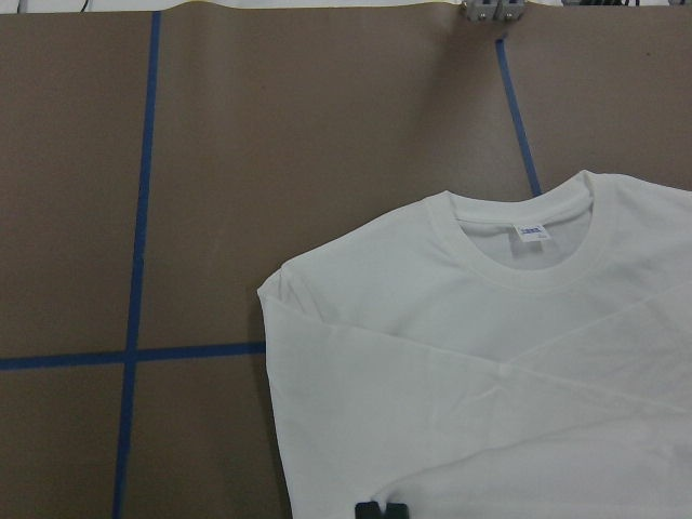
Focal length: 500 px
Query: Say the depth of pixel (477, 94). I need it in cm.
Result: 56.5cm
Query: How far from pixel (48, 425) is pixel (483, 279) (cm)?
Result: 39.8cm
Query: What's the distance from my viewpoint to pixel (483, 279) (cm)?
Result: 47.7cm
